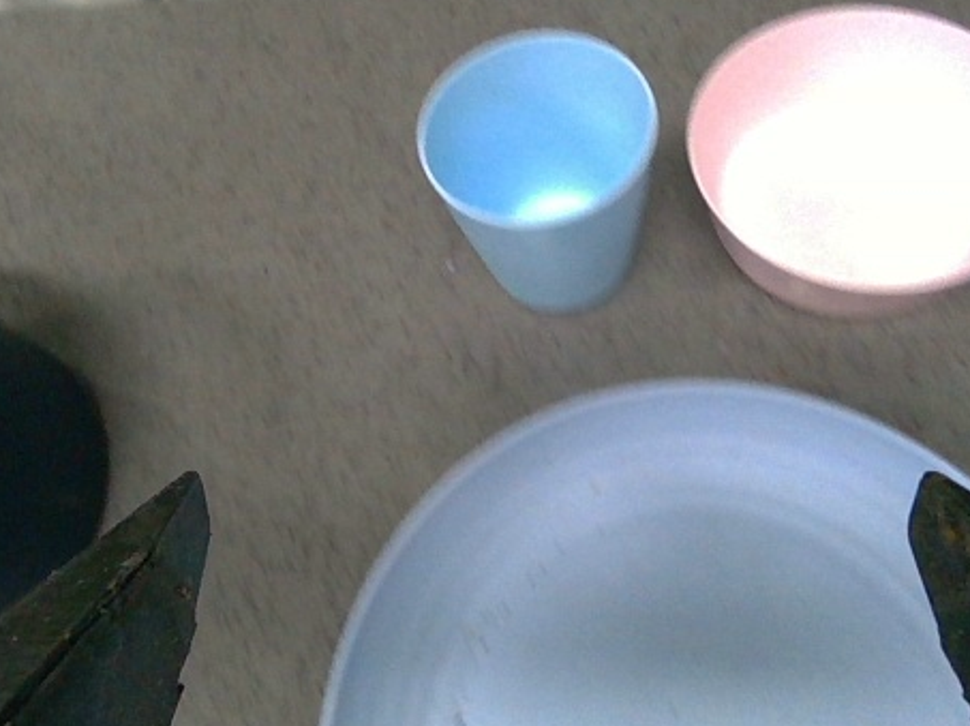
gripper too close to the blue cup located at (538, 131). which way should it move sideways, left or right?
left
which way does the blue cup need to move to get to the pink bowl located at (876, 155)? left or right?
right
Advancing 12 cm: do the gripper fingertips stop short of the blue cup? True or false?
true
